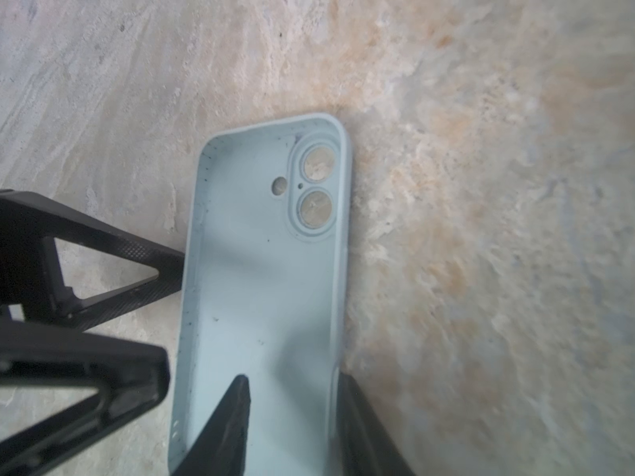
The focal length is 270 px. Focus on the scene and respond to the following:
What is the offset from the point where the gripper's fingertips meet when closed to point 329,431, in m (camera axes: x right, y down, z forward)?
(0.014, 0.016, 0.004)

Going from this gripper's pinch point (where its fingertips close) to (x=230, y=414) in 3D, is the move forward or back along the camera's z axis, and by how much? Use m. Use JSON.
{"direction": "back", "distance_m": 0.022}

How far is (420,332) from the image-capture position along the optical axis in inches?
3.68

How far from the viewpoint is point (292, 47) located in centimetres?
12.3

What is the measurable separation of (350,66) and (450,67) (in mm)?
37

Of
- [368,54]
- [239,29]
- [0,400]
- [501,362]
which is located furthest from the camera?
[0,400]

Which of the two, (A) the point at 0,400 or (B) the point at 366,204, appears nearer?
(B) the point at 366,204

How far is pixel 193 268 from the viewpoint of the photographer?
0.410ft

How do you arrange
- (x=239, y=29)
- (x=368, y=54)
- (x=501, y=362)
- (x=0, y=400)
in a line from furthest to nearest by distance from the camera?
(x=0, y=400) → (x=239, y=29) → (x=368, y=54) → (x=501, y=362)

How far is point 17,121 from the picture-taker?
0.217m

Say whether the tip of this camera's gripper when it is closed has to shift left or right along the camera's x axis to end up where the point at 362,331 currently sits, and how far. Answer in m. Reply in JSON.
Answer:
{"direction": "right", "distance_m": 0.026}

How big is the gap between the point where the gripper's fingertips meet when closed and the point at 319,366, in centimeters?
1.4

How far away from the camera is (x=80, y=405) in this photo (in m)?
0.061

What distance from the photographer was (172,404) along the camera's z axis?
0.118 metres

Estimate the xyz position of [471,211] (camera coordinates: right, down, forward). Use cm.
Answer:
(5.0, -0.8, 9.3)

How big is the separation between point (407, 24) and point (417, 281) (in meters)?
0.092

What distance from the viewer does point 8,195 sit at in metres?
0.097

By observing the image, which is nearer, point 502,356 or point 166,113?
point 502,356

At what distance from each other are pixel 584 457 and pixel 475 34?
124 mm

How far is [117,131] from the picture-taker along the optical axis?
0.536 ft

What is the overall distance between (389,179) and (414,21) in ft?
0.191

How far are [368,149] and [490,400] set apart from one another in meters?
0.087

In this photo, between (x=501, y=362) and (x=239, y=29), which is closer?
(x=501, y=362)

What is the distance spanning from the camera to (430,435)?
0.293 feet

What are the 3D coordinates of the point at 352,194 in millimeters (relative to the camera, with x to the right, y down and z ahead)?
(13, -16, 106)

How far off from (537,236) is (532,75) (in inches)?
1.90

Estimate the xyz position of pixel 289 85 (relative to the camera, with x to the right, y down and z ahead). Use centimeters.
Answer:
(-1.3, -6.5, 12.2)
